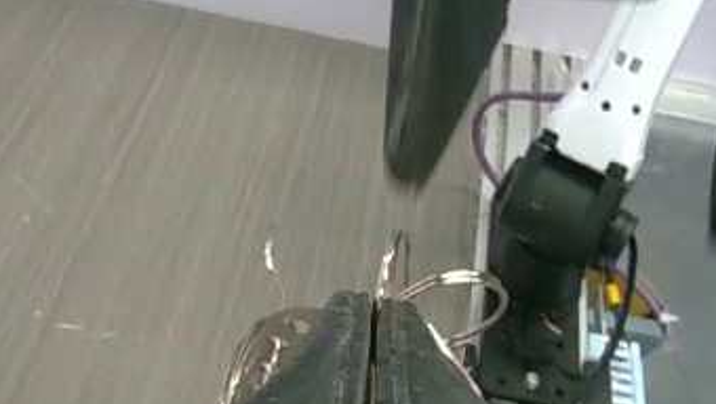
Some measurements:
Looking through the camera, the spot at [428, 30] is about 185 mm away.
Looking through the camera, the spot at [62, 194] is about 696 mm away.
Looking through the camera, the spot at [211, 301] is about 643 mm away.
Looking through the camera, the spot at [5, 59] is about 796 mm away.
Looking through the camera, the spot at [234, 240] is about 685 mm away.
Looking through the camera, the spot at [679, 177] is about 801 mm away.
